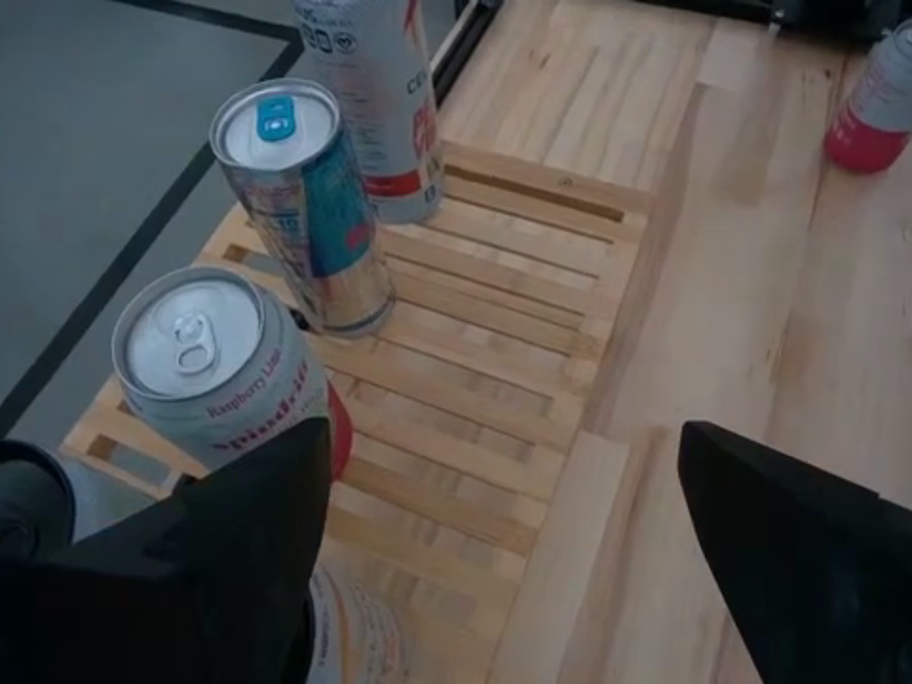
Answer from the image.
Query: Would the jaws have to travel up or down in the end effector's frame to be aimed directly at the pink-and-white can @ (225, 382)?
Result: Down.
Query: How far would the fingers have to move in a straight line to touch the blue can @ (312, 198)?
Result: 6.6 inches.
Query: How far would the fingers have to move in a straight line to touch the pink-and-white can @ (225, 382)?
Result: 5.0 inches.
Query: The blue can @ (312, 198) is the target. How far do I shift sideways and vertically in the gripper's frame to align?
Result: 2.8 inches to the left, 1.1 inches up.
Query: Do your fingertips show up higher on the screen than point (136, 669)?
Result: Yes.
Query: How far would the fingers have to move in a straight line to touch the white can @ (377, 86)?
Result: 8.8 inches.
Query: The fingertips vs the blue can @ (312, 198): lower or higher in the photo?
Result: Lower.
